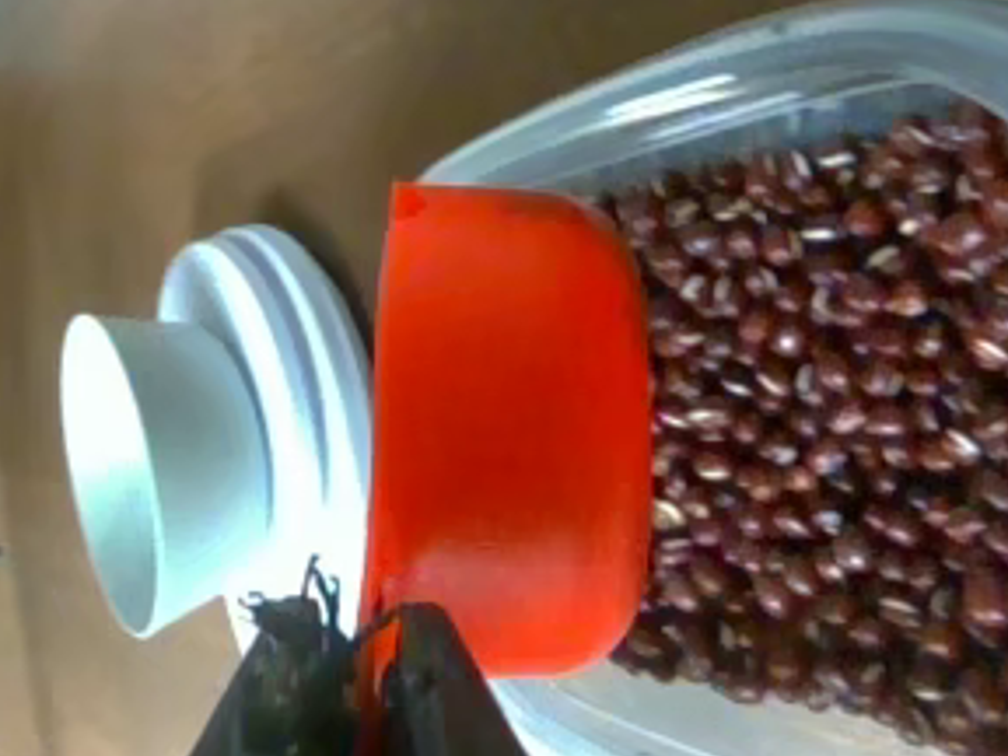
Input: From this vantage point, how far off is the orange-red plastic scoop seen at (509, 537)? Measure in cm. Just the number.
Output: 11.2
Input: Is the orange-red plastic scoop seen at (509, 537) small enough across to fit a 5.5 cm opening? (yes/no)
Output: Yes.
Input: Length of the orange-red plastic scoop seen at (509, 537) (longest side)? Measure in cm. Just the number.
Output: 5.0
